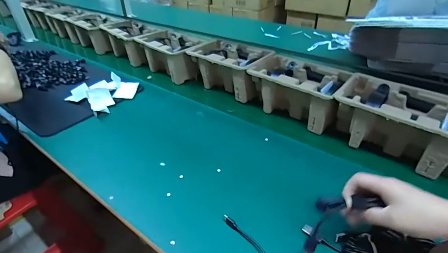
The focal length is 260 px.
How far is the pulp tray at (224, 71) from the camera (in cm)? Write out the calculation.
Edges: (186, 52), (251, 78)
Actual size: about 21.0 cm
Apparent size = sqrt((251 - 186)^2 + (78 - 52)^2) = 70 px
Depth = focal length * actual size / apparent size = 260 * 21.0 / 70 = 78.0 cm
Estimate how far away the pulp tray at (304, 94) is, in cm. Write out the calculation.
Edges: (246, 71), (338, 105)
Actual size: about 24.7 cm
Apparent size = sqrt((338 - 246)^2 + (105 - 71)^2) = 98 px
Depth = focal length * actual size / apparent size = 260 * 24.7 / 98 = 65.5 cm
